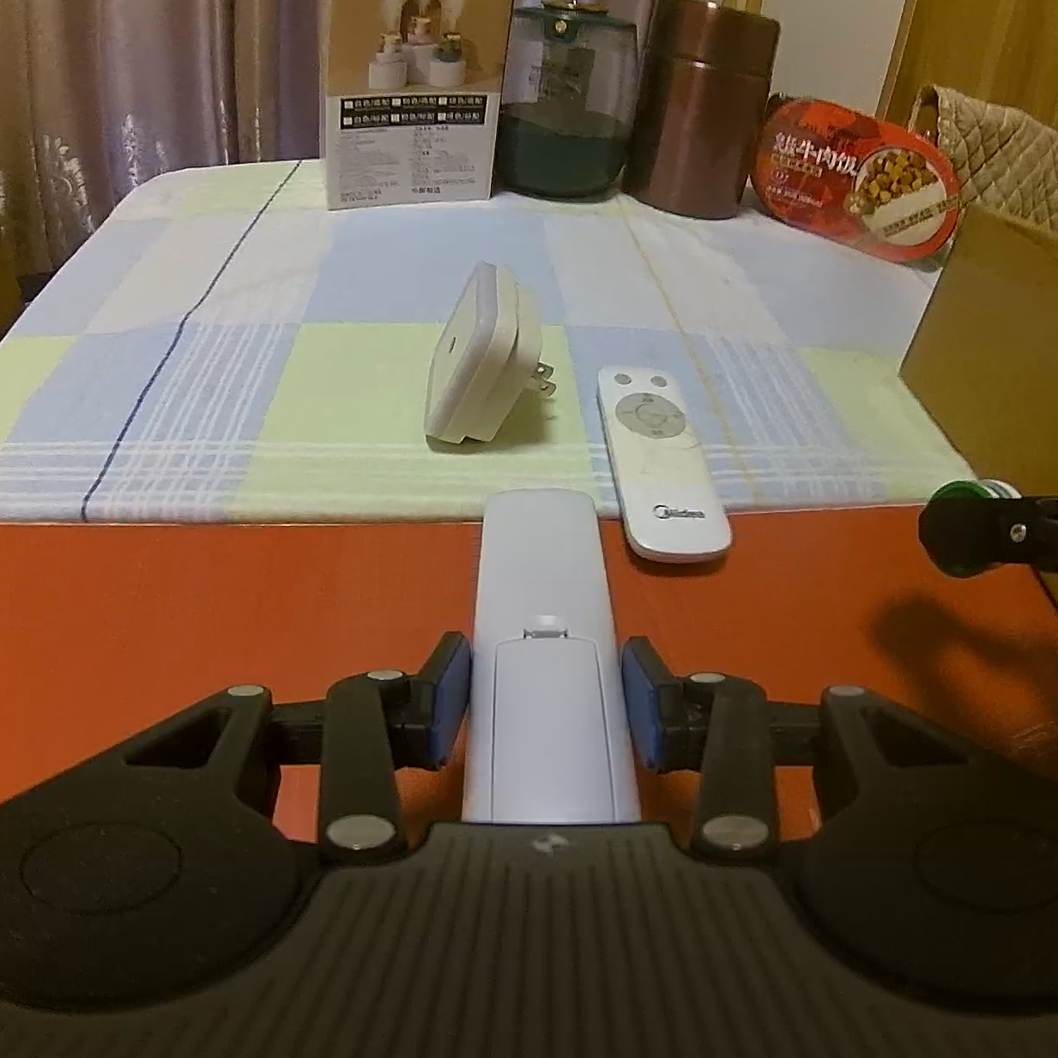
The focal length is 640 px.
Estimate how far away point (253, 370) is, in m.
0.29
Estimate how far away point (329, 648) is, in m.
0.20
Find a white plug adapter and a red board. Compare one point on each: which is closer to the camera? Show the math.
White plug adapter: pixel (480, 360), depth ~ 24.0 cm
Red board: pixel (179, 635), depth ~ 19.3 cm
Comparison: 19.3 < 24.0
Closer to the camera: red board
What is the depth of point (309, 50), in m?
1.01
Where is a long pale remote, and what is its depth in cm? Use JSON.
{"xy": [544, 635], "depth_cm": 14.4}
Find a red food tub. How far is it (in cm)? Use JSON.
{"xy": [866, 176], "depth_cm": 49.1}
